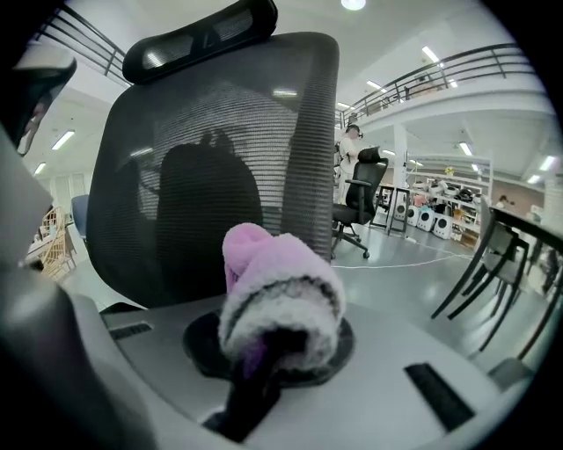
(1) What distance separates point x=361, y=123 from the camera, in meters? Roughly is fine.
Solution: 3.00 m
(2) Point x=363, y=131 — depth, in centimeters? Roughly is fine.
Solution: 305 cm
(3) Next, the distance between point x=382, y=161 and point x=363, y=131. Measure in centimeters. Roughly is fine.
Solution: 339 cm
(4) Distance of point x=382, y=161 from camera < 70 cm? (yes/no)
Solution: no
